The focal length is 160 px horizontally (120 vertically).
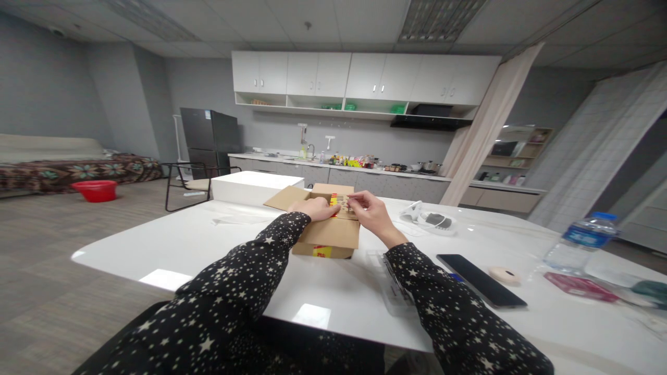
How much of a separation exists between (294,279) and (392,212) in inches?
24.61

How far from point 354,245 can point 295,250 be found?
6.84 inches

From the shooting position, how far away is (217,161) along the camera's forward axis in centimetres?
279.5

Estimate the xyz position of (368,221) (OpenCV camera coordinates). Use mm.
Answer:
(72, 86, 334)

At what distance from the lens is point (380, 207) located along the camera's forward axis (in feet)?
1.11

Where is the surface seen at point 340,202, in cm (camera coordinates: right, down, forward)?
(2.2, 4.7, 48.3)

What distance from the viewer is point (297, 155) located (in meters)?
2.94

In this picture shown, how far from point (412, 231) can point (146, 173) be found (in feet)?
16.81

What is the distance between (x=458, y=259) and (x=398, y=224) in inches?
9.89

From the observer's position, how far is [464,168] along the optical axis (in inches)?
80.98

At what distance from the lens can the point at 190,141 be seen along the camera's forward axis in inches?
100.94

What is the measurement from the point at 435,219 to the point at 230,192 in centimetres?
87.2

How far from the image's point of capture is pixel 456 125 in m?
2.24

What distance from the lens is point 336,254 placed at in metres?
0.42

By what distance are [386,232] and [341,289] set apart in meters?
0.18

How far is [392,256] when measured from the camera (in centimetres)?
30.5

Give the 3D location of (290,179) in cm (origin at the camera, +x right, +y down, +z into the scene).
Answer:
(-21.0, -7.0, 80.0)

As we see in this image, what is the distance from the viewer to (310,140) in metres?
2.85
